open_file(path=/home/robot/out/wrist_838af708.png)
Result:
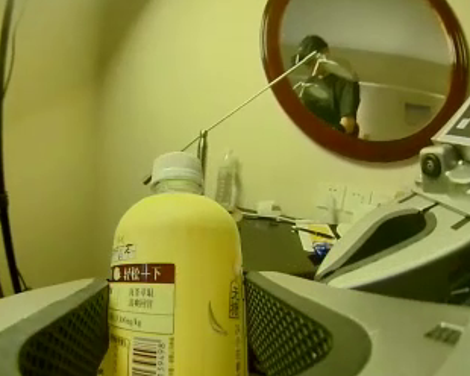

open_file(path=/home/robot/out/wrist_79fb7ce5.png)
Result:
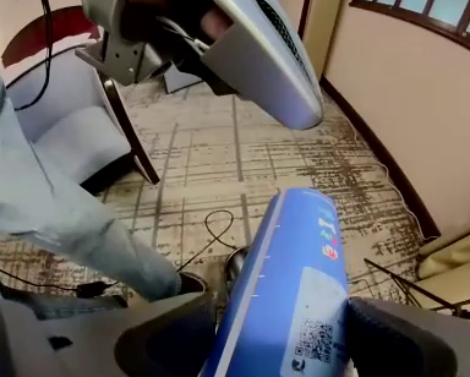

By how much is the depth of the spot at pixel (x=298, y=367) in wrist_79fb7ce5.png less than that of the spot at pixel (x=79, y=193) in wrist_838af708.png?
878 millimetres
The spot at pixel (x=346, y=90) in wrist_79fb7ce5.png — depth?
1388 millimetres
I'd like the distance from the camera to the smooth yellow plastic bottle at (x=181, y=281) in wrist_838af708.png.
78 millimetres
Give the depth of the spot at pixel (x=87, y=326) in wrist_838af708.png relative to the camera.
66 millimetres
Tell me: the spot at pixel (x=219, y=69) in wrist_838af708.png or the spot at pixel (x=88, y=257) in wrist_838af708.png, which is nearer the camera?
The spot at pixel (x=219, y=69) in wrist_838af708.png
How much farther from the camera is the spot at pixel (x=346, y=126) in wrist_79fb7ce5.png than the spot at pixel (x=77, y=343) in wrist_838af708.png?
1256 millimetres
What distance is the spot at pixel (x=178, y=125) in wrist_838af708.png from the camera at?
871 millimetres
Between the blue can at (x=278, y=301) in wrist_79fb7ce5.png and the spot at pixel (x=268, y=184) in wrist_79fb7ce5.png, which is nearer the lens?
The blue can at (x=278, y=301) in wrist_79fb7ce5.png
